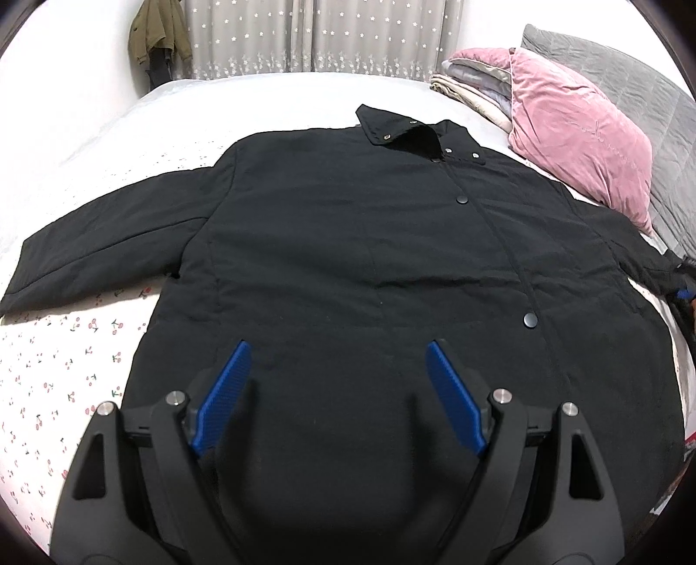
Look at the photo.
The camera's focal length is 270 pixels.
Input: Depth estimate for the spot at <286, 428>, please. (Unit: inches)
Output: 4.8 in.
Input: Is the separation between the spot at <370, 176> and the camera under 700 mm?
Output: Yep.
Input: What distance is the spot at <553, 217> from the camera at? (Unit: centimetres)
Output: 28.9 cm.
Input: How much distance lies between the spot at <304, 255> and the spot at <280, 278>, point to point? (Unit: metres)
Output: 0.024 m.
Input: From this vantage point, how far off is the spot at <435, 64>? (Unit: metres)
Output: 1.597 m.
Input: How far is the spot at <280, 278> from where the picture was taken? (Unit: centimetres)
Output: 18.0 cm.
